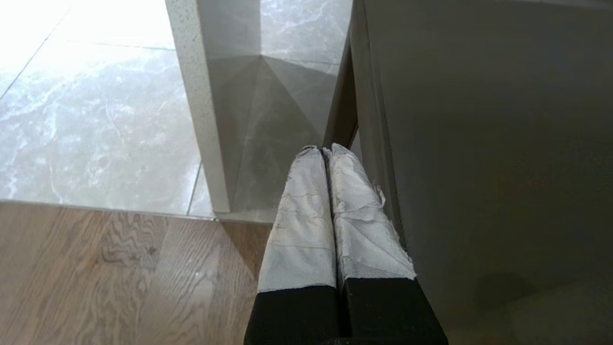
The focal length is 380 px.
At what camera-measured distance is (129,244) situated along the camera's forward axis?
822 mm

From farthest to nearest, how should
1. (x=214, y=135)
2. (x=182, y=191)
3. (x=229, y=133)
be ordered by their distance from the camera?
1. (x=182, y=191)
2. (x=229, y=133)
3. (x=214, y=135)

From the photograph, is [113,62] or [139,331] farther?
[113,62]

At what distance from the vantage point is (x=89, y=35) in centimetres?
124.0

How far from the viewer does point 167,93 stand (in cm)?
111.4

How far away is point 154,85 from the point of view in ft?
3.70

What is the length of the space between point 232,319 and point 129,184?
1.414 feet

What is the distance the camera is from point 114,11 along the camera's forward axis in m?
1.34

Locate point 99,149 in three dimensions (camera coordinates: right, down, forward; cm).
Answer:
(-55.1, -6.2, 96.7)

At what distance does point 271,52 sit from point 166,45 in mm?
357

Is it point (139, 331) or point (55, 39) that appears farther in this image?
point (55, 39)

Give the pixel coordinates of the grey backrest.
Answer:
(497, 140)

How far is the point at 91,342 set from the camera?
698 mm

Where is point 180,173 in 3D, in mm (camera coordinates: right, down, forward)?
(-326, 3, 948)

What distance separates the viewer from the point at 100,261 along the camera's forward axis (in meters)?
0.79

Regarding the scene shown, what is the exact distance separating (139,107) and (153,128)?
0.321 feet

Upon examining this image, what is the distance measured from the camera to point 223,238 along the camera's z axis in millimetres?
857

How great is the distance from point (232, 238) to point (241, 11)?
0.50 meters
